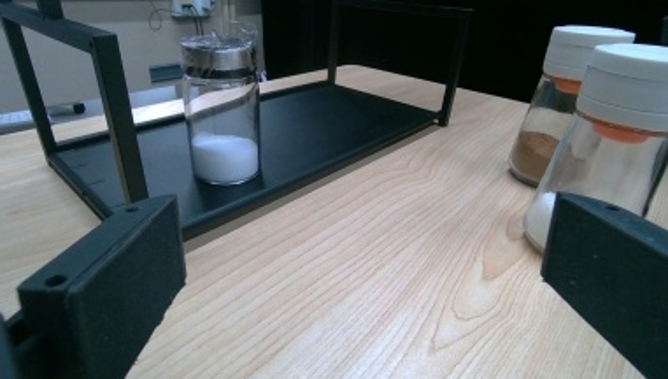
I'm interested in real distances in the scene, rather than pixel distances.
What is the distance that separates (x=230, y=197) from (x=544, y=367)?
0.851 ft

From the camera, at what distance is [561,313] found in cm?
24.8

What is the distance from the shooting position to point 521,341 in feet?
0.755

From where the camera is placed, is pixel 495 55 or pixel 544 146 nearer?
pixel 544 146

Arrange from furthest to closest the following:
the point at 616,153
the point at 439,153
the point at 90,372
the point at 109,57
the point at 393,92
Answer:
the point at 393,92, the point at 439,153, the point at 616,153, the point at 109,57, the point at 90,372

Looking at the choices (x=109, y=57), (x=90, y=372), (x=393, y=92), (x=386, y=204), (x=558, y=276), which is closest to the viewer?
(x=90, y=372)

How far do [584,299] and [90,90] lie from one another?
178.0 centimetres

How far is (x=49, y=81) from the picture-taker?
53.58 inches

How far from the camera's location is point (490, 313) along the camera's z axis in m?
0.247

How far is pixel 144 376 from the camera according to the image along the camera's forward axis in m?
0.192

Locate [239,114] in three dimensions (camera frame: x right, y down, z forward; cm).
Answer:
(-8.4, -6.6, 33.5)

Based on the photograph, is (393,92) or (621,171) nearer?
(621,171)

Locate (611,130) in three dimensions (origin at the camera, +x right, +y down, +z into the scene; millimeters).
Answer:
(183, -39, 256)

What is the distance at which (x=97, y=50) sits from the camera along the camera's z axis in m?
0.189

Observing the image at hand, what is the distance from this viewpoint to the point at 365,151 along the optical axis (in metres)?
0.441

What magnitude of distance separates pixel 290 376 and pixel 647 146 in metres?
0.261

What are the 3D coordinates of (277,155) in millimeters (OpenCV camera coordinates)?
(-62, -38, 416)

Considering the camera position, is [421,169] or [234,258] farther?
[421,169]

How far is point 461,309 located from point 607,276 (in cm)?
18.0

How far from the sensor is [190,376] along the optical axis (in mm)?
190

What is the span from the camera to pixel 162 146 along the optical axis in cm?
42.4

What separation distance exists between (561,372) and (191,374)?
0.197 meters

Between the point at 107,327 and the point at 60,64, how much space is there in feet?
5.532
